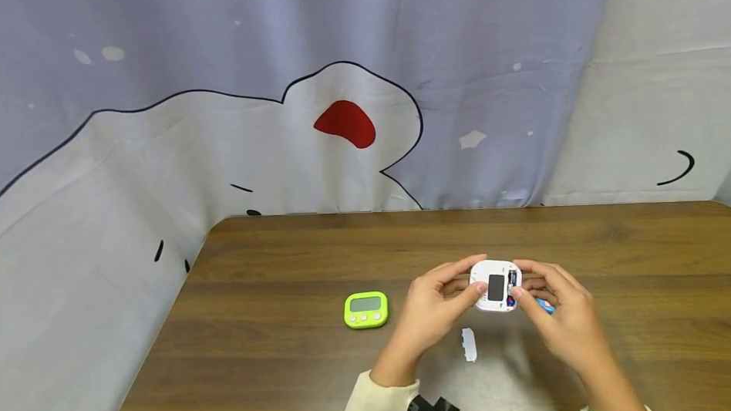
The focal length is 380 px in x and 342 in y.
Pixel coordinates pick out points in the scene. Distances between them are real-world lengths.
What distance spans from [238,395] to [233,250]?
30.4 centimetres

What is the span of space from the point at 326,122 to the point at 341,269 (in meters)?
0.292

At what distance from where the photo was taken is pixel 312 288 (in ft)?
2.236

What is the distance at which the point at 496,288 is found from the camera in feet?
1.430

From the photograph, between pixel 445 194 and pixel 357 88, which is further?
pixel 445 194

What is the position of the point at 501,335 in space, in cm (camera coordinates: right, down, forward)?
(20.6, 21.9, 55.1)

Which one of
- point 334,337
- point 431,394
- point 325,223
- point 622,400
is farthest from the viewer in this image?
point 325,223

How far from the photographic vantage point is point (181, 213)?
2.474ft

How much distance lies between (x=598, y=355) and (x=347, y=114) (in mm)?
470

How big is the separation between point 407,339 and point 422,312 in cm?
3.6

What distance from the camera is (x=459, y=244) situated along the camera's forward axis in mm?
681

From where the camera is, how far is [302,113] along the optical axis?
1.978 ft

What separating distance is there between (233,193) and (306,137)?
0.243m

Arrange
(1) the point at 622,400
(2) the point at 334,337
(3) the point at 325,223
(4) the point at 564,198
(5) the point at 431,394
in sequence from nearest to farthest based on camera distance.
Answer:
(1) the point at 622,400 < (5) the point at 431,394 < (2) the point at 334,337 < (4) the point at 564,198 < (3) the point at 325,223

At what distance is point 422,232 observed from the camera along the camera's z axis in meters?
0.723

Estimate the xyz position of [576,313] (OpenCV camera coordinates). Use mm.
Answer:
(222, 126, 373)

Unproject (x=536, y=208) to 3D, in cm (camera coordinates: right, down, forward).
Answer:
(33.5, 0.7, 70.6)

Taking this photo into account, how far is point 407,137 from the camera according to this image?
606 millimetres

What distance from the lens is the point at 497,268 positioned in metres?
0.440

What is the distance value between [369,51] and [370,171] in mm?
245

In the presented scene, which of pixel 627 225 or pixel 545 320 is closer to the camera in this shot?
pixel 545 320

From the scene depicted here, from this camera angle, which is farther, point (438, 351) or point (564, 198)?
point (564, 198)

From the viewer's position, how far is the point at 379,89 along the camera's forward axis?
541mm
